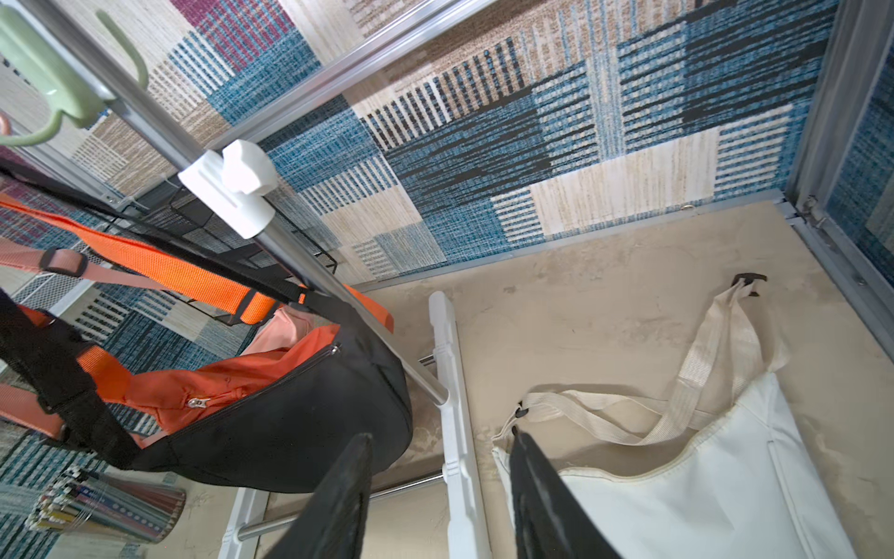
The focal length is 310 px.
A card covers exactly one half of the image, left or right. Which half must it be if the part of the white bag @ (737, 499) is showing?
=> left
Hit the white bag @ (737, 499) from its right side, as seen in the image: would it move toward the picture's middle?
=> yes
